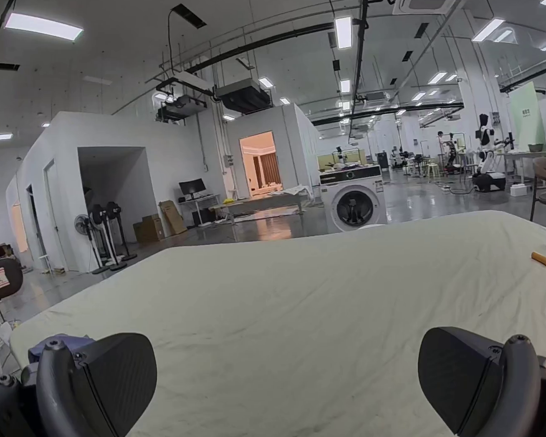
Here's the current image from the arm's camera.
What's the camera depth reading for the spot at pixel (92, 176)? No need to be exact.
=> The depth at the spot at pixel (92, 176) is 5.7 m.
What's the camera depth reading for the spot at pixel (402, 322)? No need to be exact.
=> The depth at the spot at pixel (402, 322) is 0.4 m.
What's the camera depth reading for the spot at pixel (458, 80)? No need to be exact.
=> The depth at the spot at pixel (458, 80) is 4.8 m.
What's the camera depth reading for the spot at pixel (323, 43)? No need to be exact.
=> The depth at the spot at pixel (323, 43) is 6.5 m.
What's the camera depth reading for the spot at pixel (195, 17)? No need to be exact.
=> The depth at the spot at pixel (195, 17) is 4.4 m.
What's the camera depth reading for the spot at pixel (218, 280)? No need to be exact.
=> The depth at the spot at pixel (218, 280) is 0.8 m.
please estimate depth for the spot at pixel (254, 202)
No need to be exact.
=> The spot at pixel (254, 202) is at a depth of 2.3 m.
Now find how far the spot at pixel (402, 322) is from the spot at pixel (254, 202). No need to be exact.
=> The spot at pixel (254, 202) and the spot at pixel (402, 322) are 2.0 m apart.
